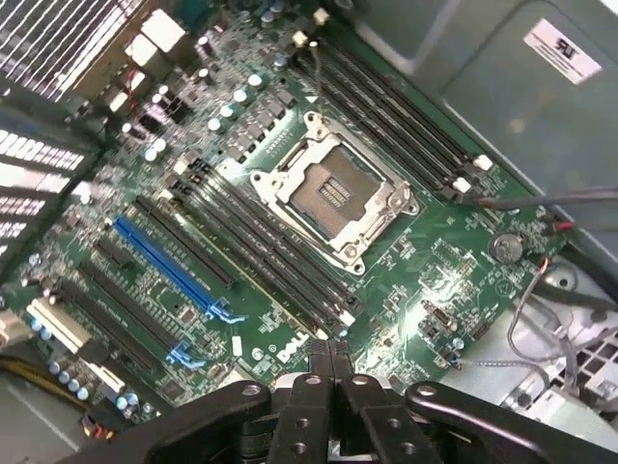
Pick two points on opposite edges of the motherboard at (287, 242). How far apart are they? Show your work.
Real span ≈ 31.1 cm
Edge pixels: (132, 419), (420, 93)
Apparent span = √((420 - 132)² + (419 - 93)²) = 435 px
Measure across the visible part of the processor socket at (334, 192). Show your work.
Real span ≈ 8.4 cm
Edge pixels: (290, 152), (379, 233)
Apparent span = √((379 - 290)² + (233 - 152)²) = 120 px
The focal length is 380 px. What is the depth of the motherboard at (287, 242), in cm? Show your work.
Depth = focal length · real span / apparent span = 380 · 31.1 / 435 = 27.2 cm
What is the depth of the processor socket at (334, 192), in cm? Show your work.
Depth = focal length · real span / apparent span = 380 · 8.4 / 120 = 26.6 cm
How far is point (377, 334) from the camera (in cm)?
26.8
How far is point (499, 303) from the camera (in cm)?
26.6
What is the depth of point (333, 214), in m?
0.265
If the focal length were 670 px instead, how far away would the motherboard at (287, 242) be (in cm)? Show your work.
Depth = focal length · real span / apparent span = 670 · 31.1 / 435 = 47.9 cm
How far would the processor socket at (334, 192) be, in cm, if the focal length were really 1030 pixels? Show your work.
Depth = focal length · real span / apparent span = 1030 · 8.4 / 120 = 72.1 cm
